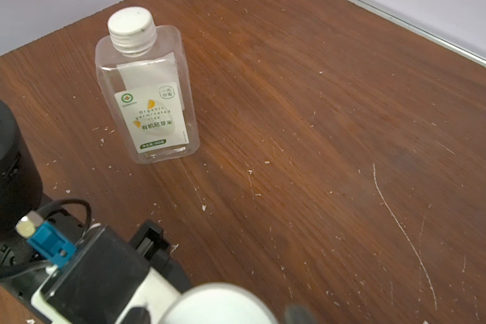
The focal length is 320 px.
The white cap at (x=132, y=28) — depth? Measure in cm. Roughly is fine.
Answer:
About 27 cm.
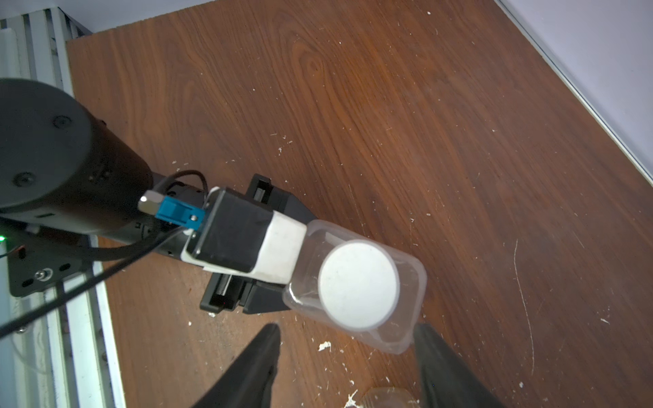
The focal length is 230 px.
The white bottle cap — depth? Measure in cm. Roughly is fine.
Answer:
About 11 cm.
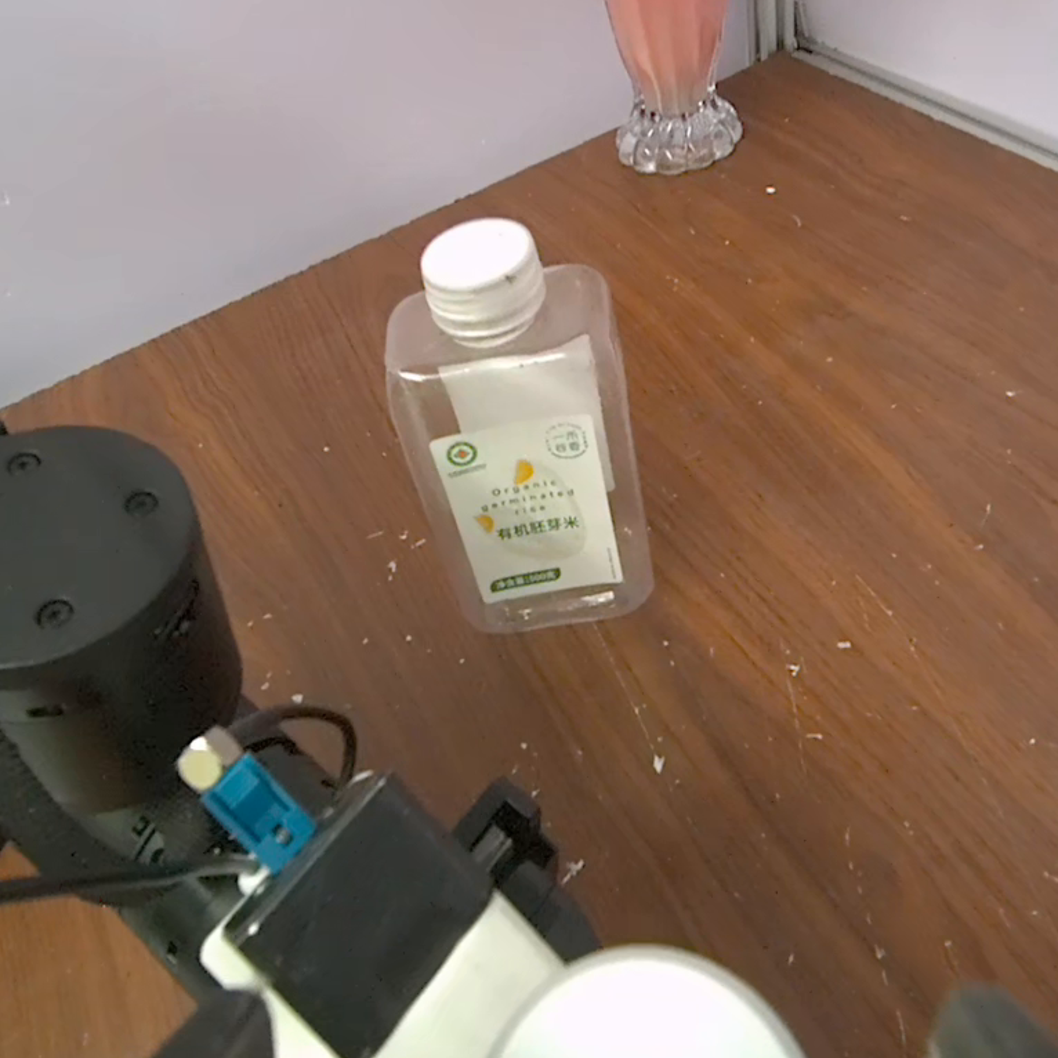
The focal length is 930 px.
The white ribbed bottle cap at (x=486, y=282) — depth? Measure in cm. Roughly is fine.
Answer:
About 30 cm.
